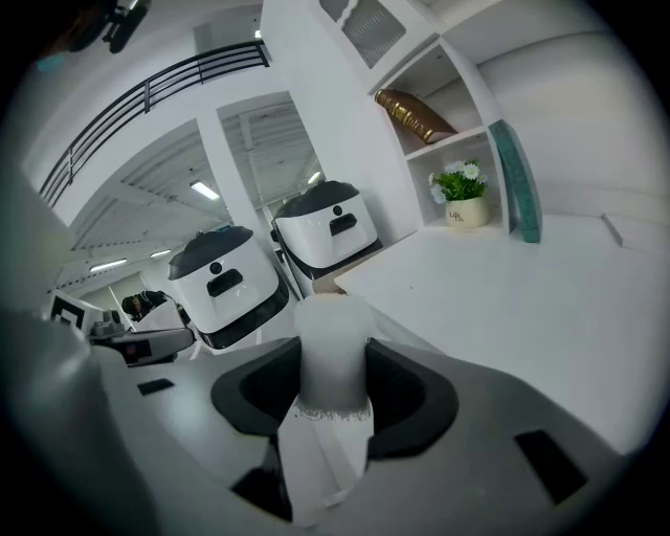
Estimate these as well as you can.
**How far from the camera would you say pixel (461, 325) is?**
6.5 in

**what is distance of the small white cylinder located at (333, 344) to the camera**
3.2 in

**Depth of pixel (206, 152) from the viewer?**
40.1 in

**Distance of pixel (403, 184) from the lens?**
28.9 in

